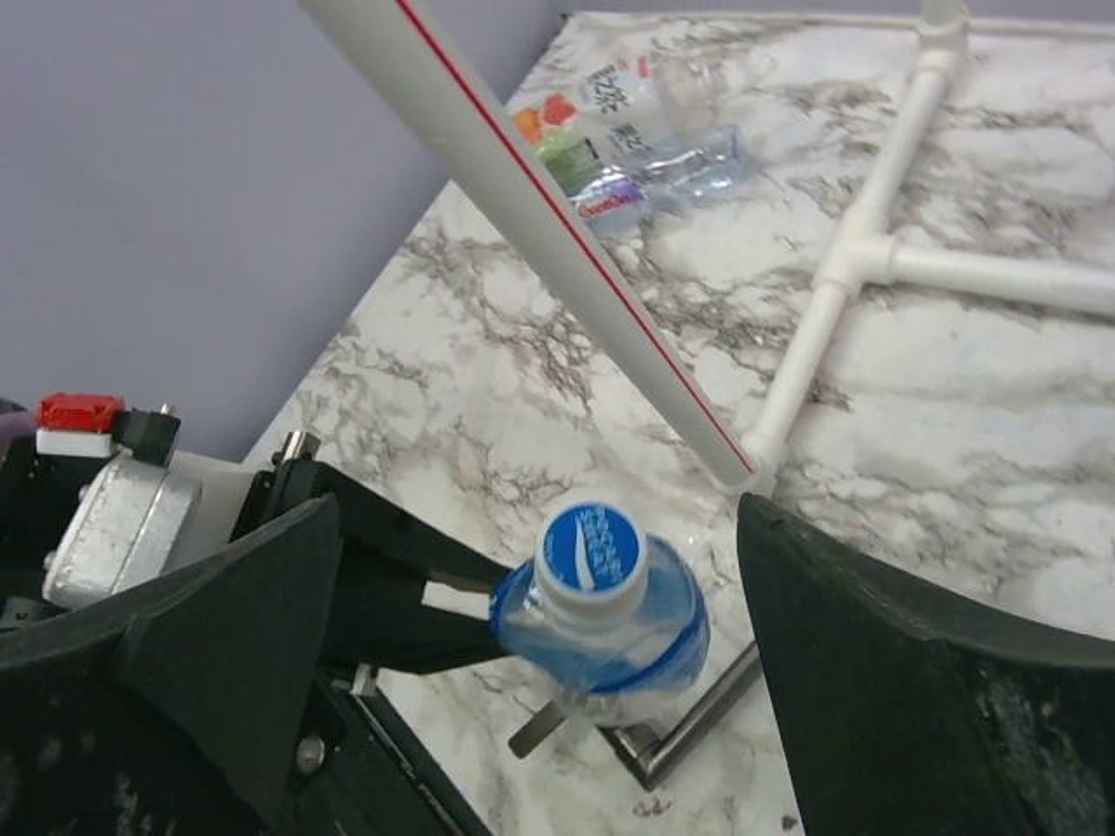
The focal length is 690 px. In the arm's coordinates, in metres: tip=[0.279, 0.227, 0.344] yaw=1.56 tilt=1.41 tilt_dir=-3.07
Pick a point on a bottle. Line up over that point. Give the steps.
Bottle: at (605, 610)
Where the gripper would land: (600, 555)
Offset right in the image: about -0.003 m
Offset up in the image: about -0.011 m
Image right, in the arm's axes = (cos(yaw), sin(yaw)) = (cos(1.56), sin(1.56)) = (0.011, 1.000)
Image up, in the arm's axes = (-sin(yaw), cos(yaw)) = (-1.000, 0.011)
Move = offset right * image right + offset up * image up = -0.003 * (0.011, 1.000) + (-0.011) * (-1.000, 0.011) = (0.011, -0.003) m
Target = tip + move = (0.279, 0.227) + (0.011, -0.003) = (0.290, 0.224) m
Length of the move = sqrt(0.011^2 + (-0.003)^2) = 0.011 m
Lined up already (within 0.02 m)? 0.011 < 0.02, so yes
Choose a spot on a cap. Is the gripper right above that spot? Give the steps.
Cap: at (589, 558)
Where the gripper would land: (600, 555)
Offset right in the image: about -0.003 m
Offset up in the image: about 0.000 m
Image right, in the arm's axes = (cos(yaw), sin(yaw)) = (cos(1.56), sin(1.56)) = (0.011, 1.000)
Image up, in the arm's axes = (-sin(yaw), cos(yaw)) = (-1.000, 0.011)
Move = offset right * image right + offset up * image up = -0.003 * (0.011, 1.000) + 0.000 * (-1.000, 0.011) = (0.000, -0.003) m
Target = tip + move = (0.279, 0.227) + (0.000, -0.003) = (0.279, 0.224) m
Length of the move = sqrt(0.000^2 + (-0.003)^2) = 0.003 m
Lined up (within 0.02 m)? 0.003 < 0.02, so yes
